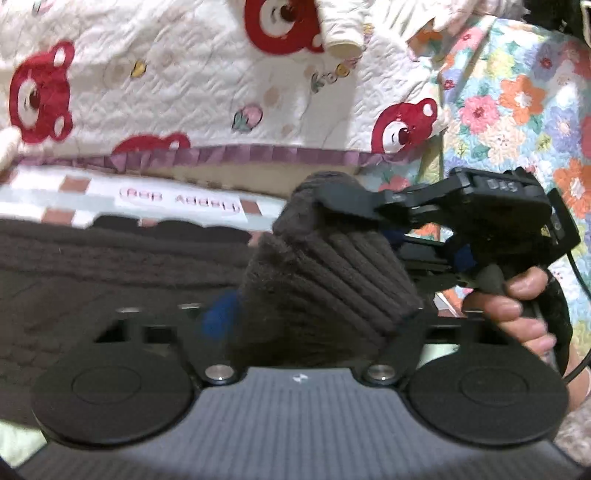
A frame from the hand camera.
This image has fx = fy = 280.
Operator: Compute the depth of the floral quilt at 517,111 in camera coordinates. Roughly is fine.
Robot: ~0.56 meters
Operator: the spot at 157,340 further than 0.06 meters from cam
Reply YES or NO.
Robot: YES
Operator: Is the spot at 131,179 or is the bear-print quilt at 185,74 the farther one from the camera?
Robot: The spot at 131,179
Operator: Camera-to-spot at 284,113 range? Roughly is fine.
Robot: ~0.61 meters
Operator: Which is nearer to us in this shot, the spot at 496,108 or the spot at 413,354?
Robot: The spot at 413,354
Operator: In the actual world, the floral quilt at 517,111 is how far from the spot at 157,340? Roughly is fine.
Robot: ~0.93 meters
